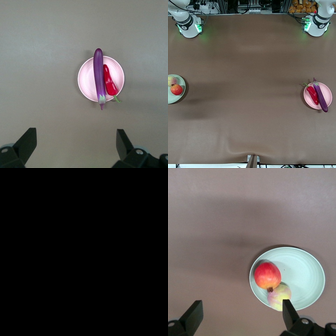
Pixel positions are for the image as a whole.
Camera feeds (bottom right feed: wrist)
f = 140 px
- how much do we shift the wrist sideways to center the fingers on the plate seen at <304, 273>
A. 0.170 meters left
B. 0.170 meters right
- B. 0.170 meters right
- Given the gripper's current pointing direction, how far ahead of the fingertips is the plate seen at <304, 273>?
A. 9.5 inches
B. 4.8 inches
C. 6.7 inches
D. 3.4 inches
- A. 9.5 inches
